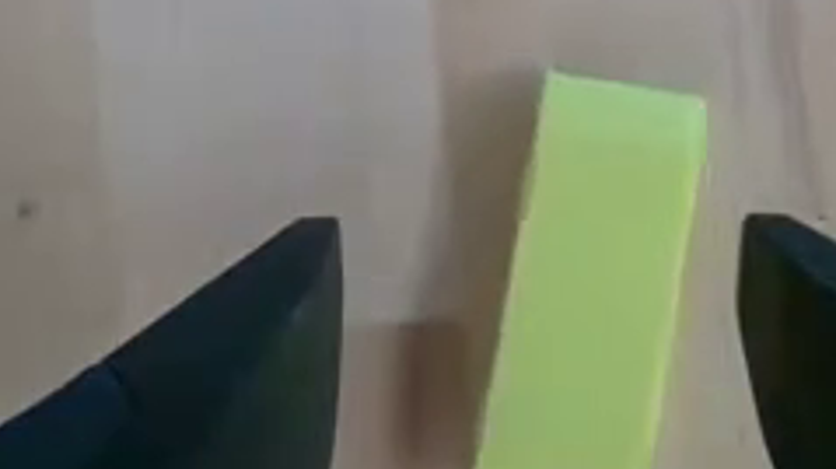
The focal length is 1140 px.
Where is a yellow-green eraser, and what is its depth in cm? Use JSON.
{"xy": [592, 295], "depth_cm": 13.6}
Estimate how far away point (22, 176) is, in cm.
14.4
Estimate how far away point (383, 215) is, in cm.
14.1
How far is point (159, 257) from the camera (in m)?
0.143
